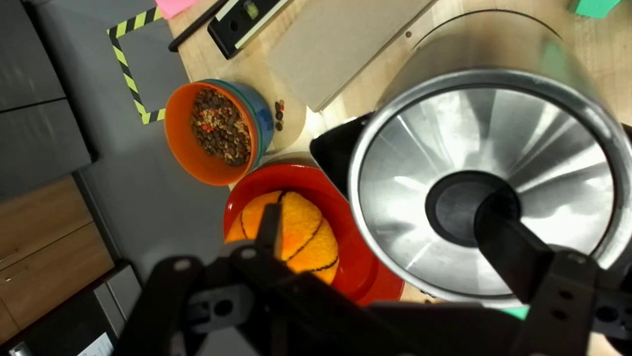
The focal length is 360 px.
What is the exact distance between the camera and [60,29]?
1871mm

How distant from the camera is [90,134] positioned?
6.813ft

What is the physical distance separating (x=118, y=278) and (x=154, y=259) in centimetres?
25.6

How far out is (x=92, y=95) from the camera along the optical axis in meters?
1.951

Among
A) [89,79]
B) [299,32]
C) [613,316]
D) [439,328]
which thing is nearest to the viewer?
[439,328]

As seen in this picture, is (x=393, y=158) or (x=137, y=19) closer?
(x=393, y=158)

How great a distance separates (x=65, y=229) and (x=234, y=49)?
226.3cm

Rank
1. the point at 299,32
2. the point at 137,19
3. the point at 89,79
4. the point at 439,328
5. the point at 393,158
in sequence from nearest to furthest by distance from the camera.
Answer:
the point at 439,328 < the point at 393,158 < the point at 299,32 < the point at 137,19 < the point at 89,79

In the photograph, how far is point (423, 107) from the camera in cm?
15.0

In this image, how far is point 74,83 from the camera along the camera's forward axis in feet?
6.479

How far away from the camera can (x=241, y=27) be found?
15.77 inches

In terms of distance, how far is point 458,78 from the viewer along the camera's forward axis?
0.463 ft

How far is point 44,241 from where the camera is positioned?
2.039 m

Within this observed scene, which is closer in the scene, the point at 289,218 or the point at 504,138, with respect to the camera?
the point at 504,138

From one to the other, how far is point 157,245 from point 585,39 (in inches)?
91.65

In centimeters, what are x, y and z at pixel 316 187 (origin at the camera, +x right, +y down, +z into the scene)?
(0.0, 1.1, 43.5)

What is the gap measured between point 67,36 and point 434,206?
2292 millimetres

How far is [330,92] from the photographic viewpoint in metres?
0.388

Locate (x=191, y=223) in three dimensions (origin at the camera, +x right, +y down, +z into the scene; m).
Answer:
(-0.698, 0.252, 2.021)

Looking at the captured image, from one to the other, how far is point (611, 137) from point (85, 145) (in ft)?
8.081

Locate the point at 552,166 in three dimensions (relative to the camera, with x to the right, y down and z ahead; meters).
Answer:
(0.092, -0.004, 0.141)

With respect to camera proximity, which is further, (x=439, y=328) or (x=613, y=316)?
(x=613, y=316)

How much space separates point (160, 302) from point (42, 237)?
246.8 cm
